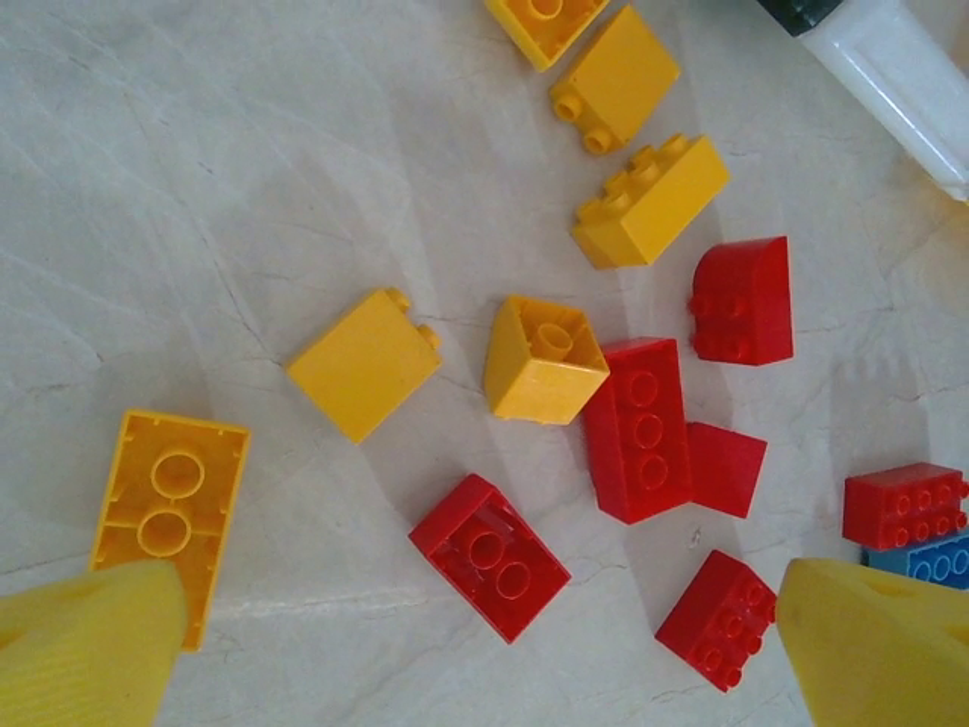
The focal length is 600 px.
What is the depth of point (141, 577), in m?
0.083
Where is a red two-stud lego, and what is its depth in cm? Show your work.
Location: (479, 544)
Opposite edges: (440, 501), (542, 607)
Size in the image = √((542 - 440)² + (607 - 501)²) = 147 px
Real size ≈ 5.1 cm
Depth = focal length × real size / size in the image = 600 × 5.1 / 147 = 20.8 cm
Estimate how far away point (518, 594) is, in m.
0.201
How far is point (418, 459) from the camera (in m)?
0.207
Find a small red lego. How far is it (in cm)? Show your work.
Location: (742, 279)
Opposite edges: (736, 242), (744, 363)
Size in the image = √((744 - 736)² + (363 - 242)²) = 121 px
Real size ≈ 4.8 cm
Depth = focal length × real size / size in the image = 600 × 4.8 / 121 = 23.8 cm
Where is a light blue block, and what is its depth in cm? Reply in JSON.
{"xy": [940, 561], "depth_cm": 29.9}
